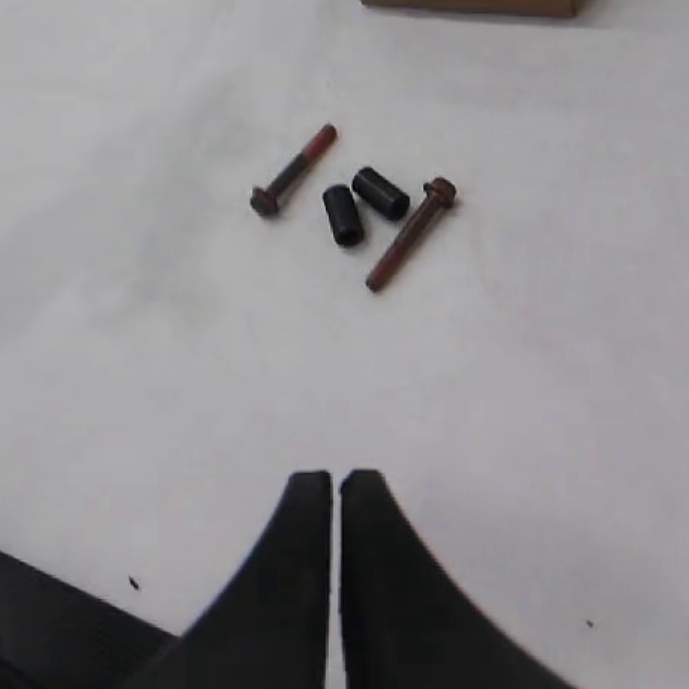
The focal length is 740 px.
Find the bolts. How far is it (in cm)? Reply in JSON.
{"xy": [293, 171], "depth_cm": 46.6}
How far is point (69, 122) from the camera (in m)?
0.565
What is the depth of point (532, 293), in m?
0.386
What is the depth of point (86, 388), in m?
0.445
